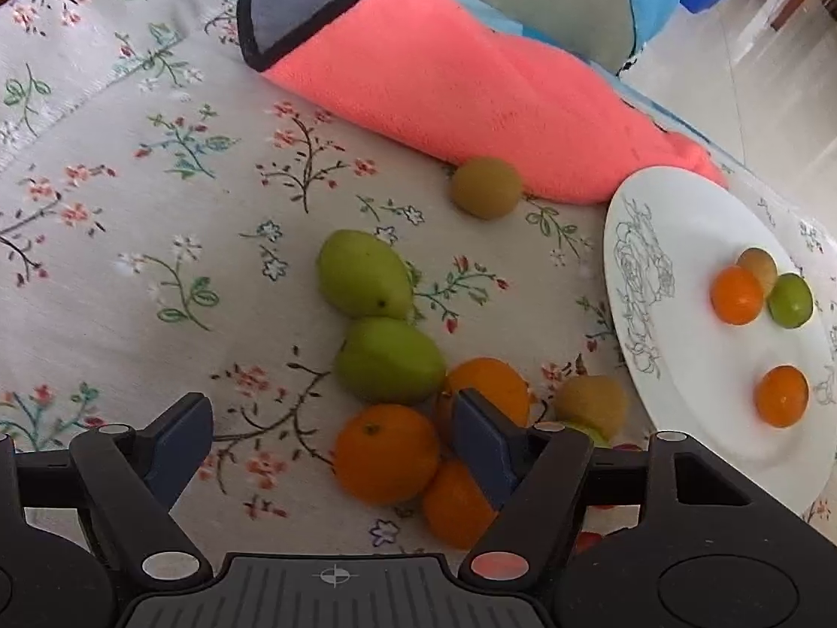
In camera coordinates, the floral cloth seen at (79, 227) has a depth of 193 mm.
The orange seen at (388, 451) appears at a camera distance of 157 mm.
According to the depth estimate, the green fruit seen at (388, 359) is 173 mm from the camera.
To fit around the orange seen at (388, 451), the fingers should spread 32 mm.
